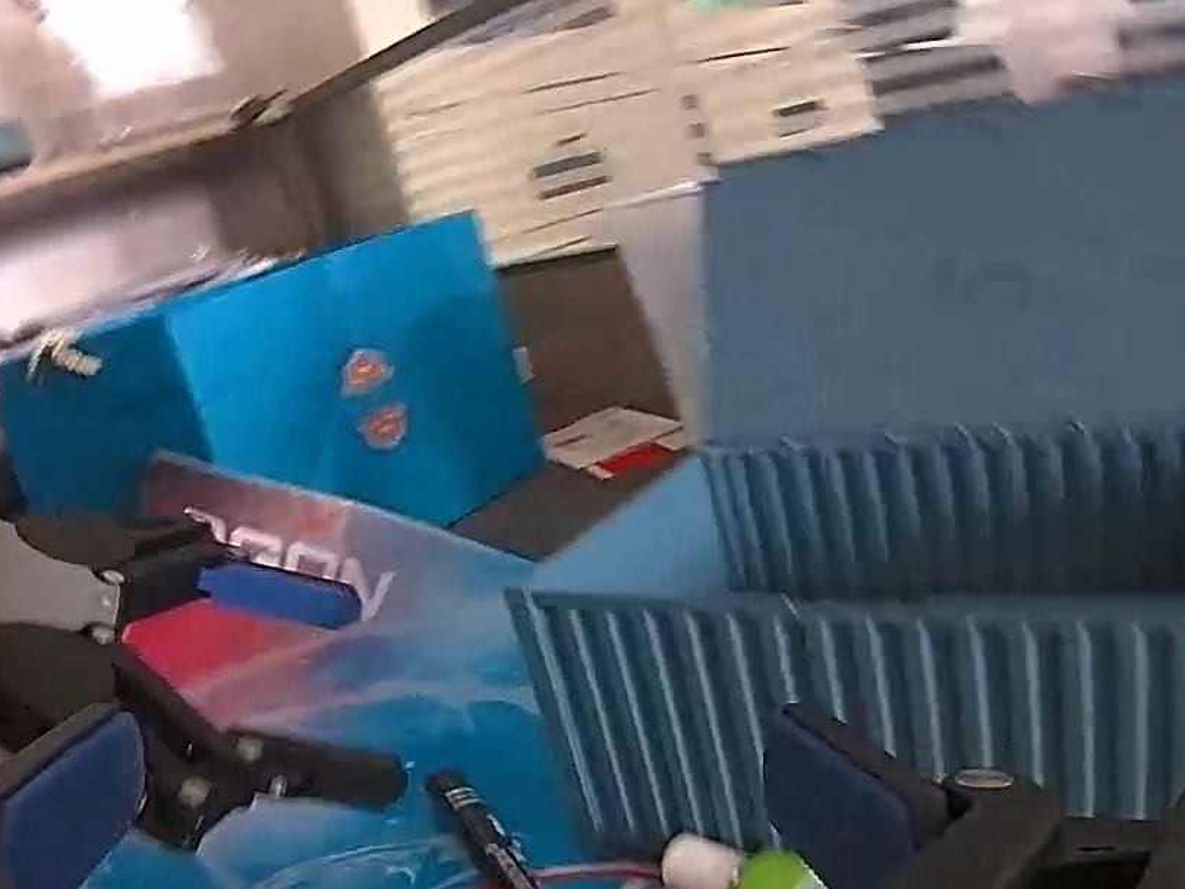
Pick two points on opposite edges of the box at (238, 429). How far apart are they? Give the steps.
True size ≈ 36.4 cm
Opposite edges: (25, 491), (513, 350)
Apparent size = √((513 - 25)² + (491 - 350)²) = 508 px
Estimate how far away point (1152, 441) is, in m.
0.251
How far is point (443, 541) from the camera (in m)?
0.563
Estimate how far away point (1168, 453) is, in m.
0.246
